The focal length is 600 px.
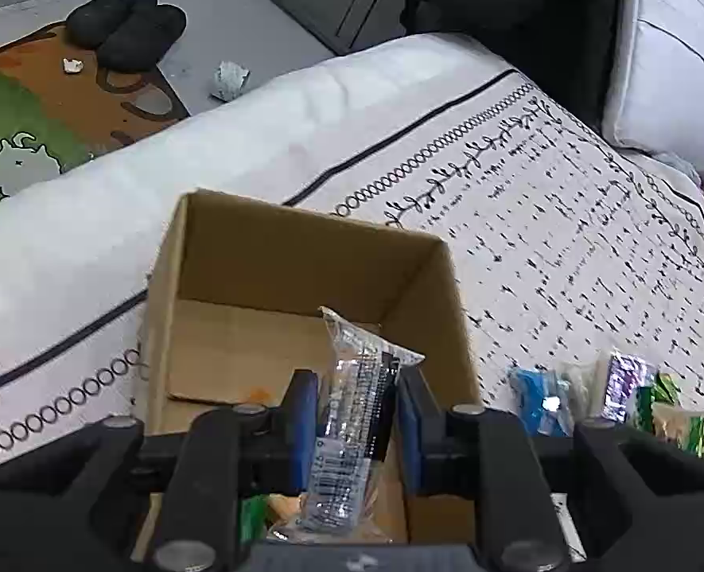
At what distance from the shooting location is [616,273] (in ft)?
1.747

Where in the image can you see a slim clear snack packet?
(354, 418)

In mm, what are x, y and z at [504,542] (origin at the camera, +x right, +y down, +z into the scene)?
(18, 31, 65)

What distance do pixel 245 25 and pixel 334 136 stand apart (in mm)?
1014

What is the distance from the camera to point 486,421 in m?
0.102

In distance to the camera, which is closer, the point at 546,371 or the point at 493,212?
the point at 546,371

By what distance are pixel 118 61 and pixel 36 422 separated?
96.4 centimetres

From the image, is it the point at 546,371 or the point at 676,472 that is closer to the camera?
the point at 676,472

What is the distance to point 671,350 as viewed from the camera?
1.655 feet

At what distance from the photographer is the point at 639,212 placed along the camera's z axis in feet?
2.001

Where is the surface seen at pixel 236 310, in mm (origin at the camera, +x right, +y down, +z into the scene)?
(-71, 16, 361)

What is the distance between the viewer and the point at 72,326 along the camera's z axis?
31.7 centimetres

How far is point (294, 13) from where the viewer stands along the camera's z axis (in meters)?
1.433

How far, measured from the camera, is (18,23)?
101.3cm

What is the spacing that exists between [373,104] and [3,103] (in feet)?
2.473

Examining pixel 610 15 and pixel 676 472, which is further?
pixel 610 15

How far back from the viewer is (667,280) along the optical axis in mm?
565

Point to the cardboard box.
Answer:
(199, 268)

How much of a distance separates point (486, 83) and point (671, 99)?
25.9cm
